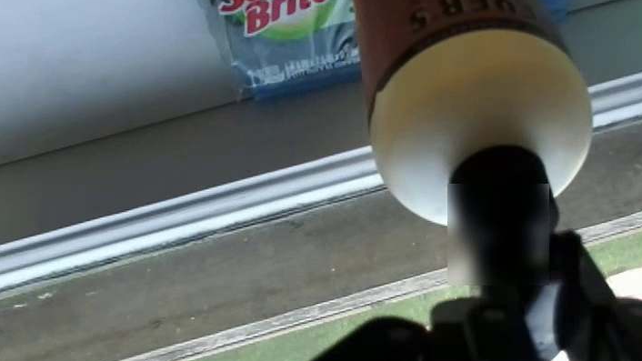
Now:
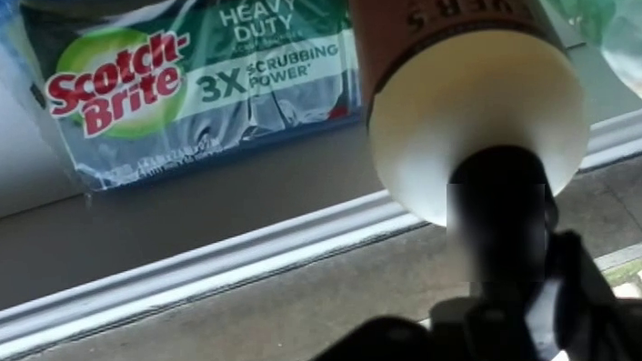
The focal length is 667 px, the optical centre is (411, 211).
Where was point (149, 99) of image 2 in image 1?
[304, 5]
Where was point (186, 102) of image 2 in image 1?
[335, 10]
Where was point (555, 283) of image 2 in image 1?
on the gripper
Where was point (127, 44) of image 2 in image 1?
out of view
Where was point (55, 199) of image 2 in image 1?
[212, 105]
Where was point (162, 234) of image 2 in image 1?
[308, 139]
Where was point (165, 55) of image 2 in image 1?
out of view
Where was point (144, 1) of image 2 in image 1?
out of view
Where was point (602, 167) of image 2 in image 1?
out of view
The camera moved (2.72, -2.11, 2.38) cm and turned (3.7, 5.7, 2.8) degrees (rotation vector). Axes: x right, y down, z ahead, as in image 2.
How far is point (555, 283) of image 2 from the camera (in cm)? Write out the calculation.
Same point in image 1: it moves with the camera, so can't triangulate
Estimated depth ≈ 15.5 cm
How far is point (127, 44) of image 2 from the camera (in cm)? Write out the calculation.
Same point in image 1: out of view, so can't triangulate
Estimated depth ≈ 25.3 cm
